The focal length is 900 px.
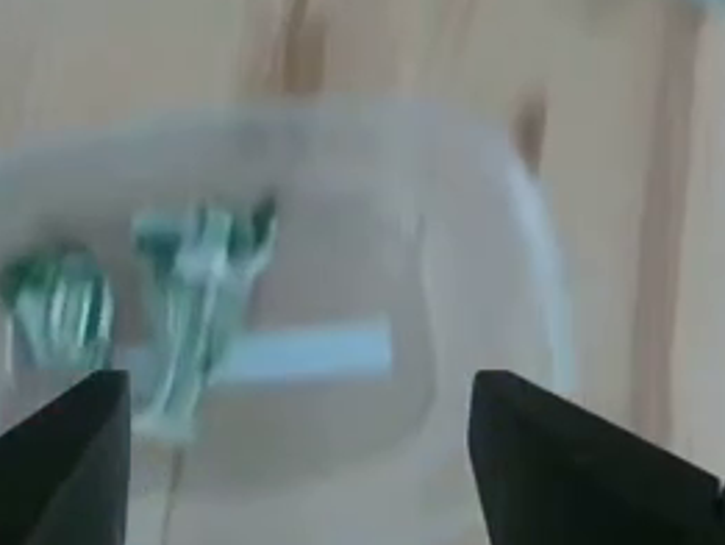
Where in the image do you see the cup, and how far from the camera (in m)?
(312, 479), 0.232 m

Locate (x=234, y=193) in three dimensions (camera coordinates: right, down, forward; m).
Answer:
(-0.034, -0.021, 0.236)

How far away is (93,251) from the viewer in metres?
0.22

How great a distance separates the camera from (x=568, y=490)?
86mm

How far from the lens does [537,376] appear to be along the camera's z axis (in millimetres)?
252

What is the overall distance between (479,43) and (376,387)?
0.10 metres

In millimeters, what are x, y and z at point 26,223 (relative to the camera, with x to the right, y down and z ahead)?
(-85, -12, 219)

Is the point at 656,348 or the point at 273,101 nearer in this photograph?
the point at 273,101

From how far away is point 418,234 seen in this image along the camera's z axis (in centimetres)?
24.7

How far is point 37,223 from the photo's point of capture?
220mm

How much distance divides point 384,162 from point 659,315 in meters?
0.09

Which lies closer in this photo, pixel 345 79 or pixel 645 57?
pixel 345 79

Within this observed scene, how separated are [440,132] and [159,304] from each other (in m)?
0.09

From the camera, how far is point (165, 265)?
8.89 inches

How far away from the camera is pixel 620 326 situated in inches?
10.25

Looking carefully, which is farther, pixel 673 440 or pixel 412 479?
pixel 673 440

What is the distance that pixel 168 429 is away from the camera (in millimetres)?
225

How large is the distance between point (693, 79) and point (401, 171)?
9.4 centimetres
